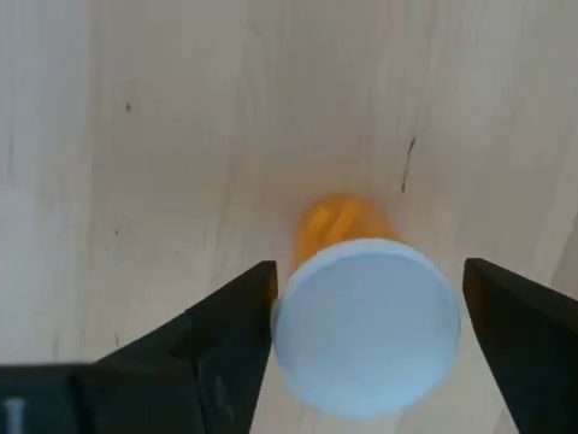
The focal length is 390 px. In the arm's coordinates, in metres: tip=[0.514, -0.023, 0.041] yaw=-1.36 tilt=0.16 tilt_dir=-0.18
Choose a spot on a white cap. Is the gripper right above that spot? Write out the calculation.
White cap: pixel (365, 326)
Where the gripper would land: (372, 280)
Offset right in the image: about -0.005 m
Offset up in the image: about -0.001 m
Image right, in the arm's axes = (cos(yaw), sin(yaw)) = (cos(-1.36), sin(-1.36)) = (0.209, -0.978)
Image up, in the arm's axes = (-sin(yaw), cos(yaw)) = (0.978, 0.209)
Move = offset right * image right + offset up * image up = -0.005 * (0.209, -0.978) + (-0.001) * (0.978, 0.209) = (-0.002, 0.005) m
Goal = tip + move = (0.514, -0.023) + (-0.002, 0.005) = (0.512, -0.018) m
Length of the move = sqrt((-0.002)^2 + 0.005^2) = 0.005 m
Lined up (within 0.02 m)? 0.005 < 0.02, so yes
